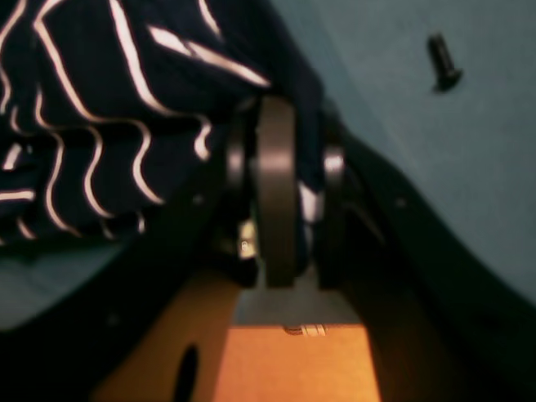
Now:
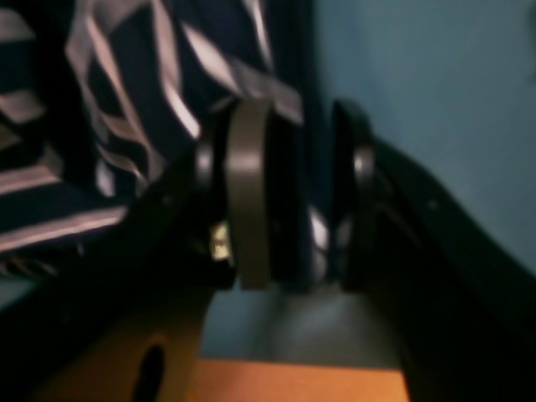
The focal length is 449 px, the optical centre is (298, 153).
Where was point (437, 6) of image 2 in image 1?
[352, 40]
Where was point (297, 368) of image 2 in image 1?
[244, 337]
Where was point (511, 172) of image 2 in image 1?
[409, 170]
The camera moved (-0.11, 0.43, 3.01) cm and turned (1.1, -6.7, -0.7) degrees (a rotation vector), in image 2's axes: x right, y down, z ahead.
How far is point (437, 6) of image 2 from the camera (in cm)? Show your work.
Match in image 1: (352, 40)
Lens distortion: small
With the camera's turn undone = (352, 40) rotated by (-1.1, 6.7, 0.7) degrees = (407, 48)
Parallax in y = 48 − 6 = 42 px
Pixels from centre = 48 − 153 = -105 px
Depth = (focal length × move down − pixels from centre × move ahead) / parallax = (449 × 0.43 − (-105) × 3.01) / 42 = (193.07 − (-316.05)) / 42 = 509.12 / 42 = 12.1 cm
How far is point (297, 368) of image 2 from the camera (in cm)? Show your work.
Match in image 1: (244, 337)
Lens distortion: small
With the camera's turn undone = (244, 337) rotated by (-1.1, 6.7, 0.7) degrees = (294, 345)
Parallax in y = 345 − 368 = -23 px
Pixels from centre = 345 − 153 = 192 px
Depth = (focal length × move down − pixels from centre × move ahead) / parallax = (449 × 0.43 − 192 × 3.01) / (-23) = (193.07 − 577.92) / (-23) = -384.85 / (-23) = 16.7 cm
